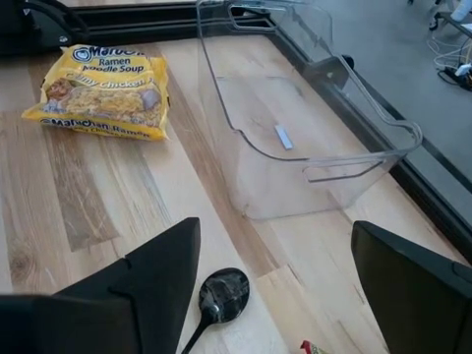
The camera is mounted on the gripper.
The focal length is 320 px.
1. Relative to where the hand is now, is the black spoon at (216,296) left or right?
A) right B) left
B
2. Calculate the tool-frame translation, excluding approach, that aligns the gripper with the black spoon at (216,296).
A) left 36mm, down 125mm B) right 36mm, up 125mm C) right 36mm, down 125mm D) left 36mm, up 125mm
A
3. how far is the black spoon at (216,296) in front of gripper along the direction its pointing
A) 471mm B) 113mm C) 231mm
B
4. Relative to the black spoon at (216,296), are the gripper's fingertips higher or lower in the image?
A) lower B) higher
B
